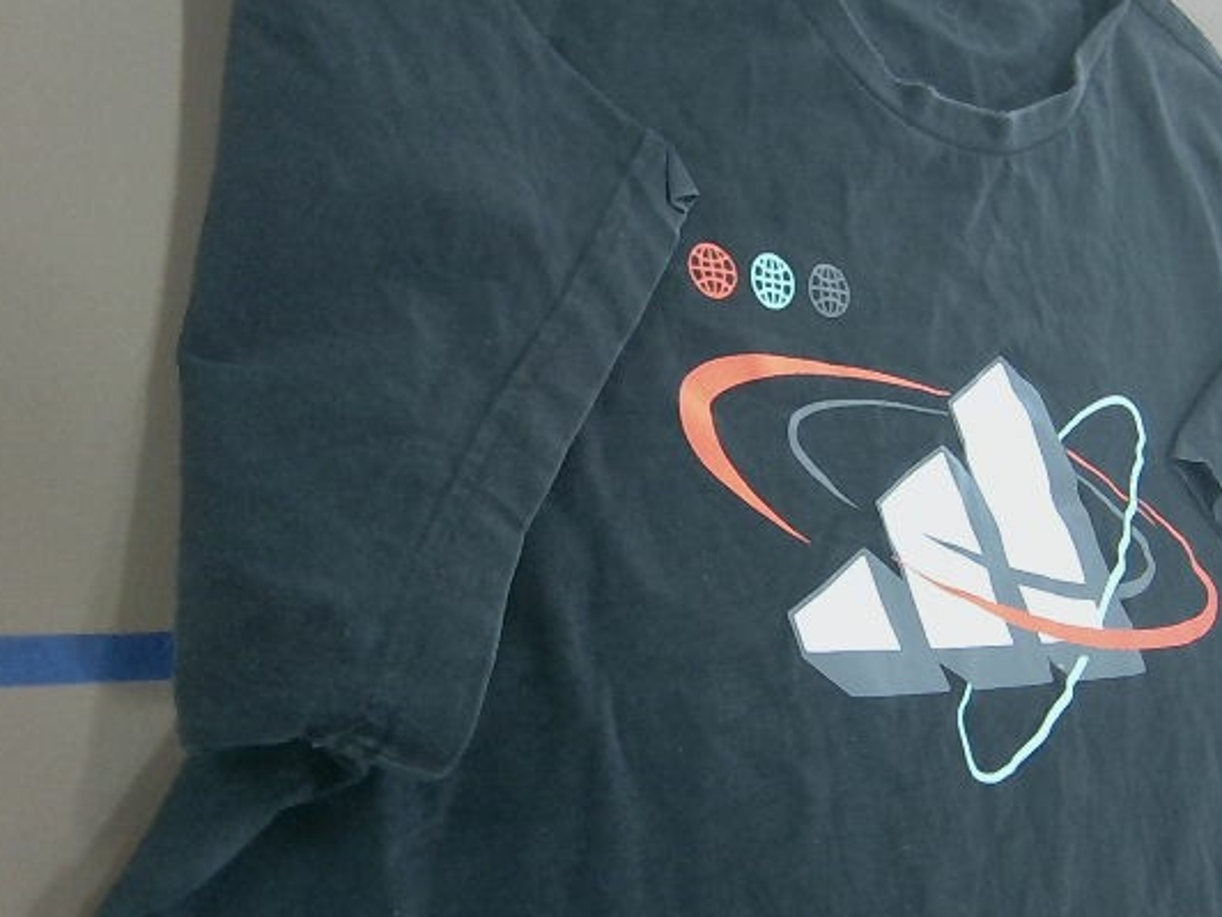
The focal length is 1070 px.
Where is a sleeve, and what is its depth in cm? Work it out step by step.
Position in the image: (439, 235)
Endpoints: (190, 294), (615, 360)
Span in the image = sqrt((615 - 190)^2 + (360 - 294)^2) = 430 px
Physical span ≈ 10.8 cm
Depth = focal length * physical span / span in the image = 1070 * 10.8 / 430 = 26.9 cm
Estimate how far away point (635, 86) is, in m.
0.314
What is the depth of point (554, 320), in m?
0.282
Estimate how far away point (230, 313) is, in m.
0.238
